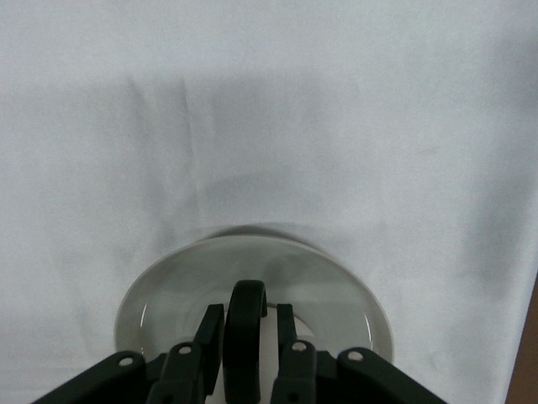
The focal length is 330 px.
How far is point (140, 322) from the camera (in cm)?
21.8
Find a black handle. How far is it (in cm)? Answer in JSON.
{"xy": [245, 323], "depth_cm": 14.9}
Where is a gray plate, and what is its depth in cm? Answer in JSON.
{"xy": [167, 285], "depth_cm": 20.9}
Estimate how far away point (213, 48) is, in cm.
16.9
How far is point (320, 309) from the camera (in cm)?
20.9
